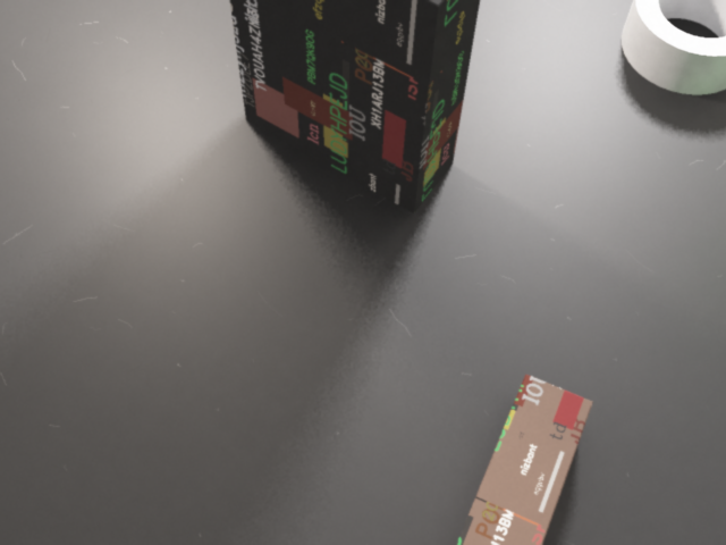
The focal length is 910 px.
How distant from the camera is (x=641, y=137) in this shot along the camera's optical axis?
772 mm

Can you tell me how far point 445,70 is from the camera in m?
0.614

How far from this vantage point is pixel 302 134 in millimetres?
736

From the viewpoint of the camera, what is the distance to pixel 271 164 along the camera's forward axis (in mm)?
750

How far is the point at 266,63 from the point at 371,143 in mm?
101

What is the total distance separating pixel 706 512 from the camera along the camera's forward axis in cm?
60.5

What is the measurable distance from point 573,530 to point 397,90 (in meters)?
0.317

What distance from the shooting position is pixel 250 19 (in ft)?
2.175

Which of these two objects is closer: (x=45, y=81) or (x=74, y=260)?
(x=74, y=260)

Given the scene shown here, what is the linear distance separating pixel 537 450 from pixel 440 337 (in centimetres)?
12.1

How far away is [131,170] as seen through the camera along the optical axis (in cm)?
74.3

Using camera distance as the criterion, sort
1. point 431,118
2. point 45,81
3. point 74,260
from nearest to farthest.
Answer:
point 431,118 < point 74,260 < point 45,81

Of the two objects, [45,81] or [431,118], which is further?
[45,81]

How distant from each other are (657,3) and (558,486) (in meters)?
0.447

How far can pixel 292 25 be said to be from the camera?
2.096ft

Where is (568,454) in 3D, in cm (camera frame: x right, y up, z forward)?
(13.2, -11.7, 58.3)

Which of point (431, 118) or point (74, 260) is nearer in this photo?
point (431, 118)

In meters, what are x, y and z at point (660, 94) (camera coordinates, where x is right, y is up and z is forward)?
(0.262, 0.156, 0.798)

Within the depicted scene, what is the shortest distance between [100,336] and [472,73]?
391mm

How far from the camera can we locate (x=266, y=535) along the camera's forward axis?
59.2 cm

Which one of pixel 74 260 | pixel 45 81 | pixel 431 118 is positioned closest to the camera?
pixel 431 118

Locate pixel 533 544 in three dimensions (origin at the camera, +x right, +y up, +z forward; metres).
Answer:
(0.104, -0.165, 0.553)

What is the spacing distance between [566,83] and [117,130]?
0.390m
